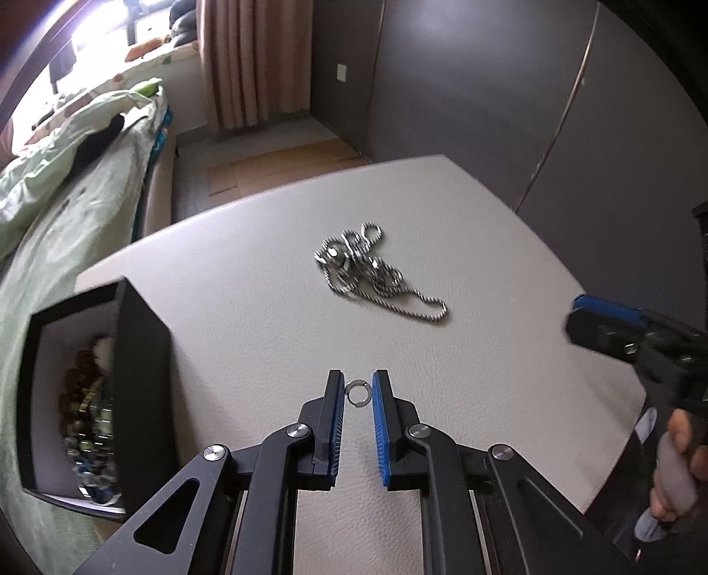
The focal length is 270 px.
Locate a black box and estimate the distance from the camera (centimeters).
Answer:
(142,336), 10.8 centimeters

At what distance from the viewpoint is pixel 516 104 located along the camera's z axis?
40.1 cm

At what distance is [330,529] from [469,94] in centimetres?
82.1

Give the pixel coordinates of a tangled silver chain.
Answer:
(367, 270)

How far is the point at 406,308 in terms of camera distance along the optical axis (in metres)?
0.173

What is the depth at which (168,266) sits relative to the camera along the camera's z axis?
0.174 meters

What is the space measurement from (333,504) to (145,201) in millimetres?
715

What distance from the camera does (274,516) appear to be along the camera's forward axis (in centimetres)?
4.7

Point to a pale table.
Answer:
(487, 248)

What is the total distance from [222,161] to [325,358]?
4.281ft

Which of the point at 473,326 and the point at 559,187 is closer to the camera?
the point at 473,326

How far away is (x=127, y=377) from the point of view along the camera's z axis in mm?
86

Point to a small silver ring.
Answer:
(357, 392)

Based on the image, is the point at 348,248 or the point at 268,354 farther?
the point at 348,248

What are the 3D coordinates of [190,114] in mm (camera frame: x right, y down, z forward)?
(-919, -1069, 1012)

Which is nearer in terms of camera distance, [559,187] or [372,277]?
[372,277]

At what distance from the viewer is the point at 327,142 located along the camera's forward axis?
115.9 centimetres

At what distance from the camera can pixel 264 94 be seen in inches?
41.68

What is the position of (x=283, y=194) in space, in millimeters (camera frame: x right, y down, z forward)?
(-65, -102, 225)

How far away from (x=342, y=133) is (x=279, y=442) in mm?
1404

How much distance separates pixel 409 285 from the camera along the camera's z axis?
0.182 meters
